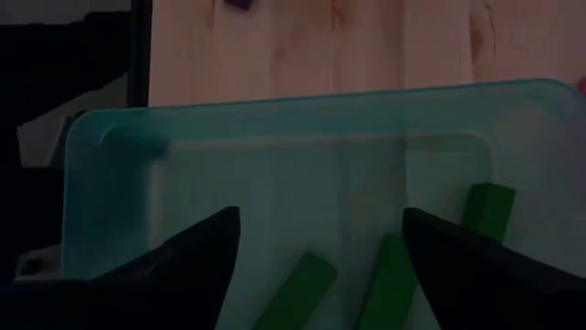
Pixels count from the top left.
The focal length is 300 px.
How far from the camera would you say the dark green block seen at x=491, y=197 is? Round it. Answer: 0.17 m
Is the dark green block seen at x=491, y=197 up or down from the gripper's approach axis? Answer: down
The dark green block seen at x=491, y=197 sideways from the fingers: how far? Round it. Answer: right 0.10 m
